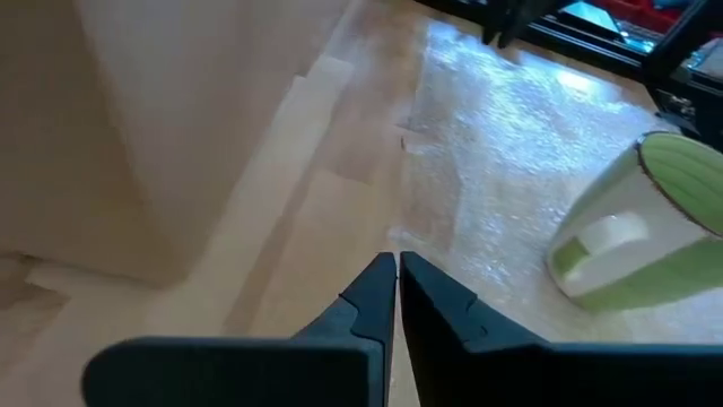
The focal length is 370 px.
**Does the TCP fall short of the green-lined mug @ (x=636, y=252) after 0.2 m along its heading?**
no

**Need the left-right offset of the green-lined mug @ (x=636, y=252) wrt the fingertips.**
Lining my fingers up with the green-lined mug @ (x=636, y=252) takes a sideways move of 0.135 m right.

